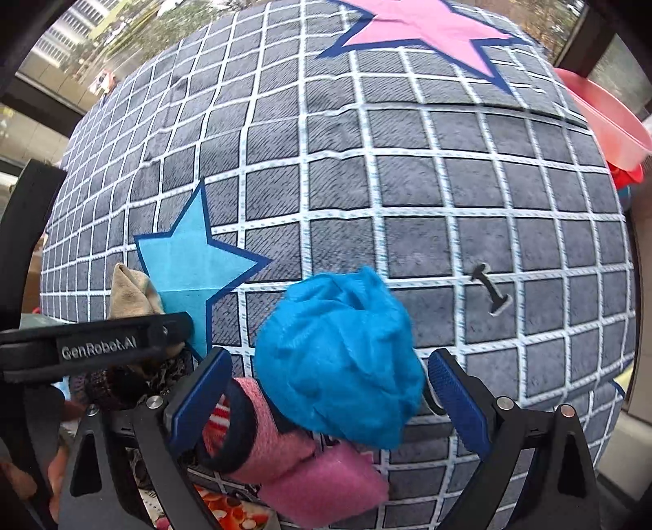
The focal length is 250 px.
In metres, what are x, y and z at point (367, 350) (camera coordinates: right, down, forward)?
(0.014, 0.025, 0.084)

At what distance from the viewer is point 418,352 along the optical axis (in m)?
0.129

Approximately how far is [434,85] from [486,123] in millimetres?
48

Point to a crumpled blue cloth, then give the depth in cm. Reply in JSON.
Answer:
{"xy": [338, 359], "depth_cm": 8.5}

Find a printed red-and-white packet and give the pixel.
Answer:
(227, 509)

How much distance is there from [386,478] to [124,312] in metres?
0.206

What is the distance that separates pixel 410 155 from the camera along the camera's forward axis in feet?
0.443

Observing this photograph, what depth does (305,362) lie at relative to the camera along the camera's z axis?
3.48 inches

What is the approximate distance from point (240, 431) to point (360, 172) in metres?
0.157

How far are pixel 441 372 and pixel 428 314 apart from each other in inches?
1.59

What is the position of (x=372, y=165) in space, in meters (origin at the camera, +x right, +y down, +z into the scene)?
(0.026, -0.068, 0.138)

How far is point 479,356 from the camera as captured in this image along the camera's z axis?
12.1 centimetres

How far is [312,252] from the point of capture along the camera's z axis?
0.143 meters

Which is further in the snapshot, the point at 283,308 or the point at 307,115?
the point at 307,115

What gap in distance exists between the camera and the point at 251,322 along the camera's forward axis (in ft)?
0.485

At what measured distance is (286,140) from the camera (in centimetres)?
15.0

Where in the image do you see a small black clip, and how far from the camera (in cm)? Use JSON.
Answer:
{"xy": [491, 292], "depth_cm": 12.3}

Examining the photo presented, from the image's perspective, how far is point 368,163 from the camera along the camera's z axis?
0.139 m

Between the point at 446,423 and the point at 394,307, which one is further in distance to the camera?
the point at 446,423

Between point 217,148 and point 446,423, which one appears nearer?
point 446,423
